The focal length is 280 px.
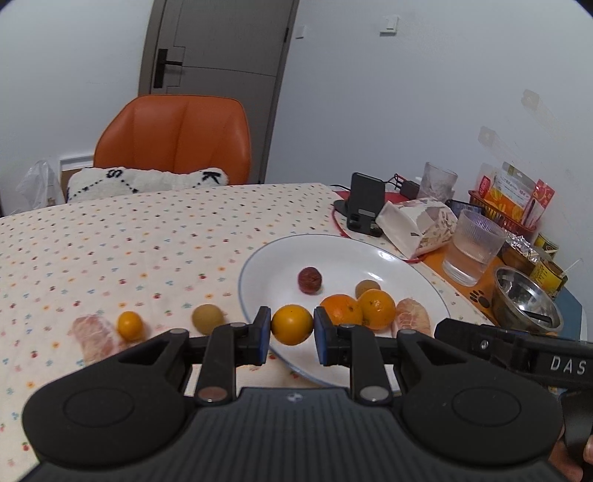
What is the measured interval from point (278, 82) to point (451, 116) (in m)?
1.21

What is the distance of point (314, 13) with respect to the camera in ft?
3.84

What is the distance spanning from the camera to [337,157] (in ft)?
4.11

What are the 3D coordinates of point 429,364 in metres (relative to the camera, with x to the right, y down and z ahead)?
(0.039, 0.034, 0.068)

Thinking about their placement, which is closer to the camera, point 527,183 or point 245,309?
point 245,309

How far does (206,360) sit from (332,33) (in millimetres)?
1550

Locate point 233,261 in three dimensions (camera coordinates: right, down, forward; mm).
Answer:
(-70, 16, 313)

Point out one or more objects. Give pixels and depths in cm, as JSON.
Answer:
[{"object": "small kumquat", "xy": [130, 325], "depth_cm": 18.6}, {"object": "brownish round fruit", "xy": [208, 318], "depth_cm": 21.3}, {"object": "small yellow-orange citrus", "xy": [292, 324], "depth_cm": 13.6}, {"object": "dotted tablecloth", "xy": [111, 241], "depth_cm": 29.7}, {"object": "white plate", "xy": [259, 267], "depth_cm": 26.4}, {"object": "peeled pomelo segment", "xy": [93, 336], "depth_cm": 16.7}]

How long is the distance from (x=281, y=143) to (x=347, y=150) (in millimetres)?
599

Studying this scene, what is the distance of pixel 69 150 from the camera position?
1.11 meters

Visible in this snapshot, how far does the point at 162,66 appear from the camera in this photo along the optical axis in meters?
1.15

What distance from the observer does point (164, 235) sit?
33.2 centimetres

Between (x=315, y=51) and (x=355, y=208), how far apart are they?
1283mm

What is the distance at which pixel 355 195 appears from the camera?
1.511 feet

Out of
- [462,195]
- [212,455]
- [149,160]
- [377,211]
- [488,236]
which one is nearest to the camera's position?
[212,455]

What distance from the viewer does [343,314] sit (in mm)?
220

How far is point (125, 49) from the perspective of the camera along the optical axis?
98.5 centimetres

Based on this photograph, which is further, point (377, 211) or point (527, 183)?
point (527, 183)
